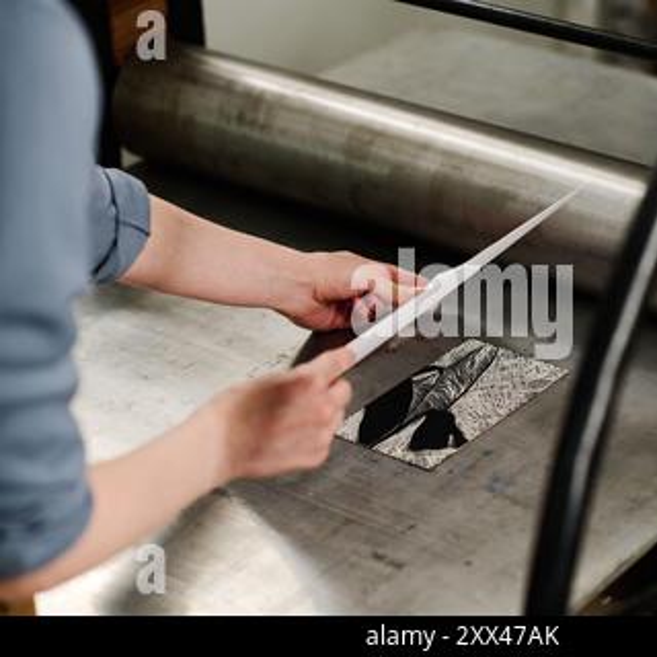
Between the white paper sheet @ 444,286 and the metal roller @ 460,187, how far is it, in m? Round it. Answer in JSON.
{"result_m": 0.3}
